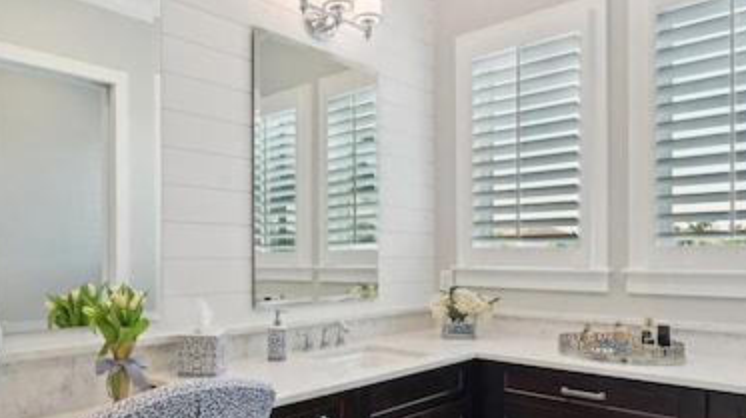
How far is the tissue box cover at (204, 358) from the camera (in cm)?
215.2
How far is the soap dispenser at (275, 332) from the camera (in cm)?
256.6
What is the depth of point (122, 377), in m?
1.892
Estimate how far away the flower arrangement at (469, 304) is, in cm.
323.0
